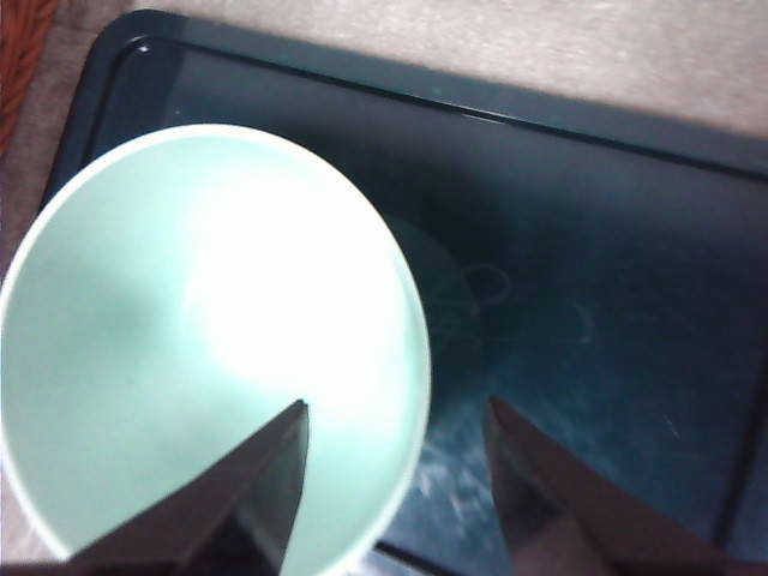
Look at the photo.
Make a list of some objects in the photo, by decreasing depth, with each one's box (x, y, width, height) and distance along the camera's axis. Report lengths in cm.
brown wicker basket: [0, 0, 58, 155]; 20.9 cm
light green bowl: [0, 125, 430, 450]; 18.8 cm
dark blue tray: [46, 11, 722, 564]; 16.4 cm

